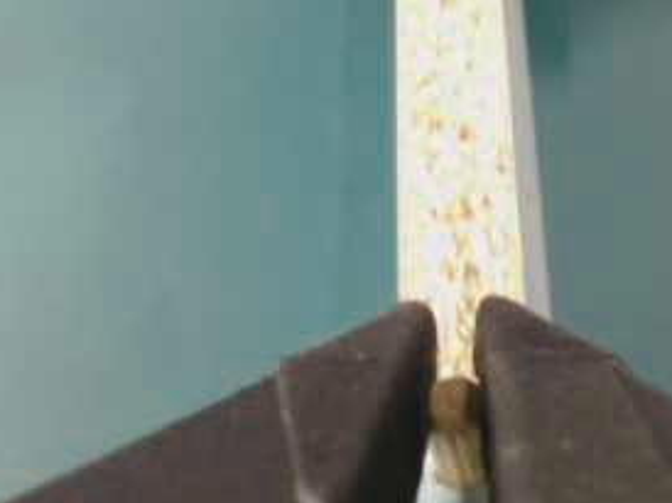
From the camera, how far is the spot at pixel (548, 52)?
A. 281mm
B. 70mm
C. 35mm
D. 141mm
A
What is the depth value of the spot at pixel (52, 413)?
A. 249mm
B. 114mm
A
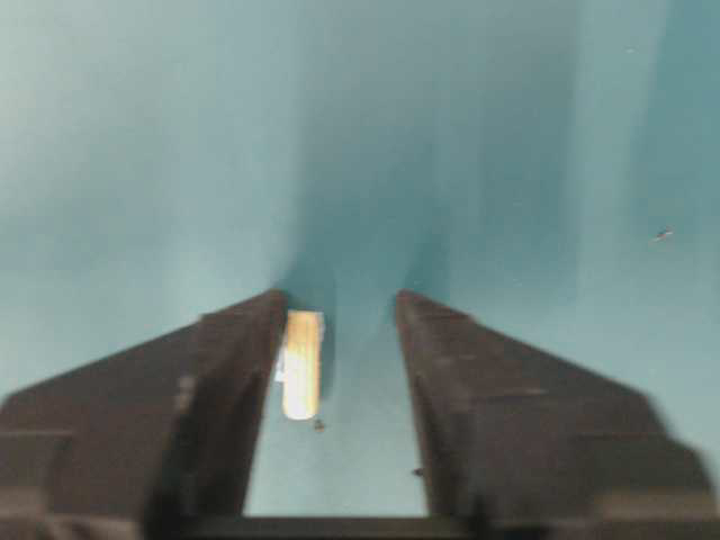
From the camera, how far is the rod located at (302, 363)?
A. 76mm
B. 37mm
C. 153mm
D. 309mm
C
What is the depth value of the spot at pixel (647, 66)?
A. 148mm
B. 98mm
A
